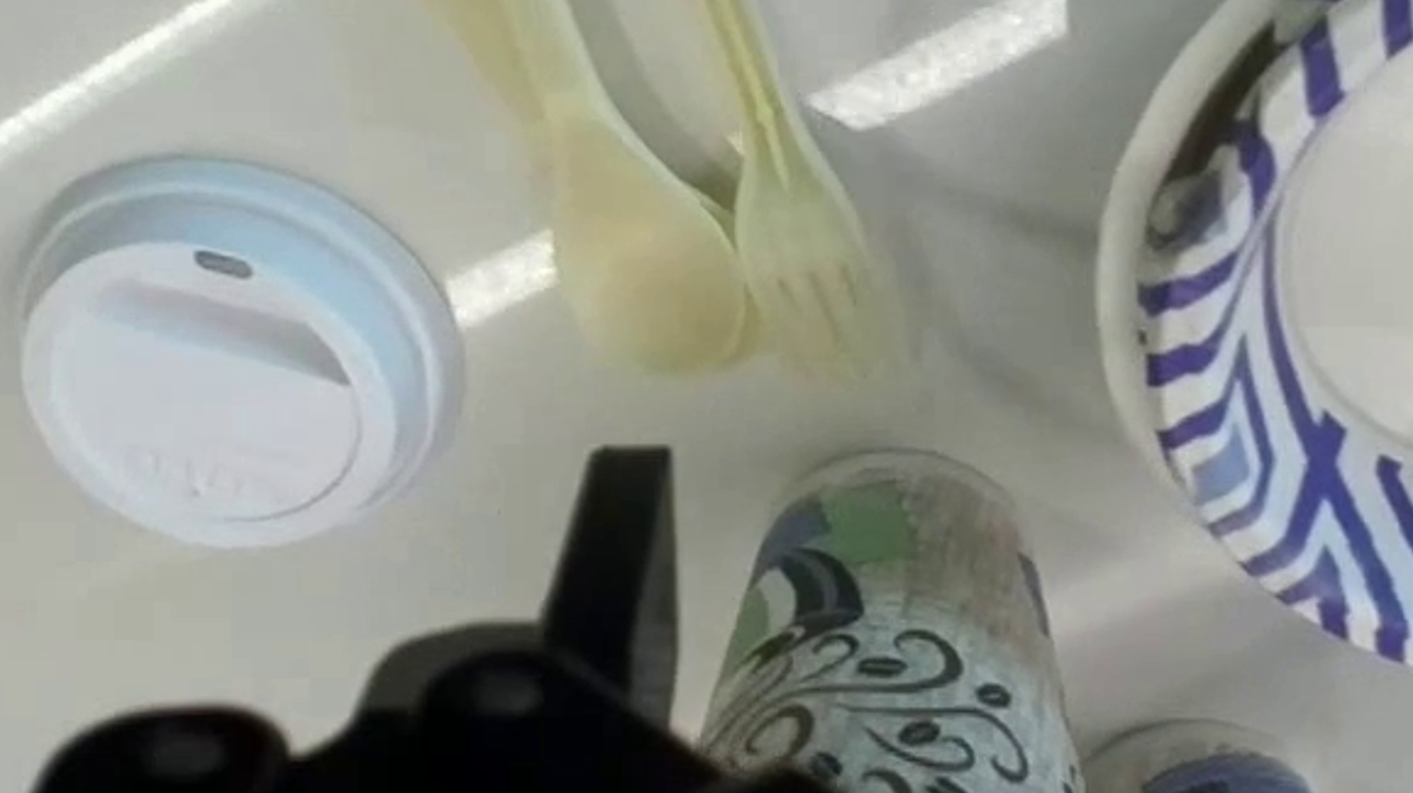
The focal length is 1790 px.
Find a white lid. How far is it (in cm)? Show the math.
Location: (240, 355)
Edge pixels: (20, 353), (460, 353)
Size in pixels = 460 - 20 = 440 px
Real size ~ 8.7 cm
Distance = focal length * real size / size in pixels = 1790 * 8.7 / 440 = 35.4 cm
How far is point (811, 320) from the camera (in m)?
0.35
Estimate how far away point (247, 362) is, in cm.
35.9
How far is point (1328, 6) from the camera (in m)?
0.26
